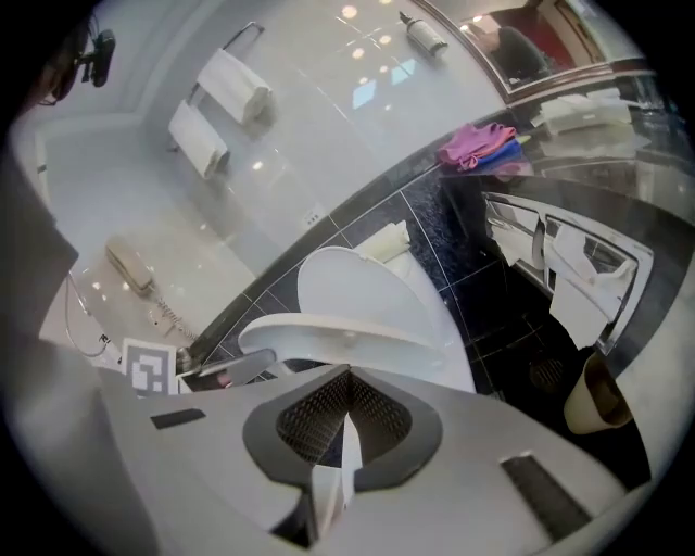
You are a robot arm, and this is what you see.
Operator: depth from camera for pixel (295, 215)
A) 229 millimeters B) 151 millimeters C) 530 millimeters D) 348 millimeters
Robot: C
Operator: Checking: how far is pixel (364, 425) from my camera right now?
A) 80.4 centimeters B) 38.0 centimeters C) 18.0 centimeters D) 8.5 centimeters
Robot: D
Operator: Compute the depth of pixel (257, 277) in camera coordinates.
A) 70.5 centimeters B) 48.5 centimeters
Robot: A
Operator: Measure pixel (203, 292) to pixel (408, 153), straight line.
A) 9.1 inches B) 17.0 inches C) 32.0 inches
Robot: C
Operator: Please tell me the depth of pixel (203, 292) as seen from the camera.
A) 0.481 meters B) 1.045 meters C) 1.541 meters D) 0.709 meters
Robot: A
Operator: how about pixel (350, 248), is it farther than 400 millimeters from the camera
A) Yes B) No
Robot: A
